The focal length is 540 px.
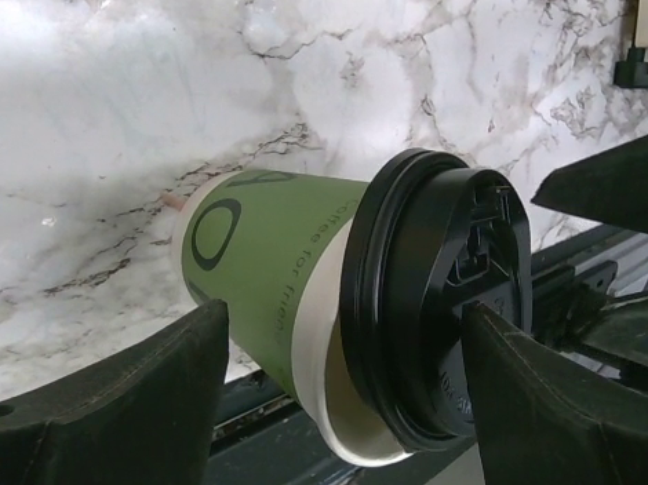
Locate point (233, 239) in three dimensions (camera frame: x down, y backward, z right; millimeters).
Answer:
(-1, -176, -29)

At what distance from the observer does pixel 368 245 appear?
0.131 meters

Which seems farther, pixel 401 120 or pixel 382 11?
pixel 401 120

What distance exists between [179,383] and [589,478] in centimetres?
7.9

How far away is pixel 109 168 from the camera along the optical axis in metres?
0.199

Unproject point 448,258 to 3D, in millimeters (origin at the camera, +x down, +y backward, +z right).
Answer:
(4, -130, 30)

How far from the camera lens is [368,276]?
130mm

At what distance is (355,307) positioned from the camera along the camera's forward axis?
5.10 inches

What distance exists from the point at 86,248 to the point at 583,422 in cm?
18.1

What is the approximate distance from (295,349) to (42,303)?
0.107 meters

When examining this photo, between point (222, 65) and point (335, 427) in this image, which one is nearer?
point (335, 427)

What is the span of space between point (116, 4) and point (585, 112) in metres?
0.379

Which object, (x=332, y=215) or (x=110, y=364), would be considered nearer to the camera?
(x=110, y=364)

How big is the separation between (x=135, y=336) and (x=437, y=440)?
133mm

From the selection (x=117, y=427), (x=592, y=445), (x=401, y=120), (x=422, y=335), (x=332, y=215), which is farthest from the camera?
(x=401, y=120)

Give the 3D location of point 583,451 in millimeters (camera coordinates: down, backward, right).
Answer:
(25, -62, 31)

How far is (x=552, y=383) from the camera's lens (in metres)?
0.084

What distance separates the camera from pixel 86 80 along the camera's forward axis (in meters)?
0.186

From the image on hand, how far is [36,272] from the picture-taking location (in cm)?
19.2

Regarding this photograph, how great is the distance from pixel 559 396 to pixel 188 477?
3.14 inches

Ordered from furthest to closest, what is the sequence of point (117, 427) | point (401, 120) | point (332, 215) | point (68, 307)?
1. point (401, 120)
2. point (68, 307)
3. point (332, 215)
4. point (117, 427)

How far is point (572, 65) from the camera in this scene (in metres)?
0.398

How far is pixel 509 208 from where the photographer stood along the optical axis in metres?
0.153
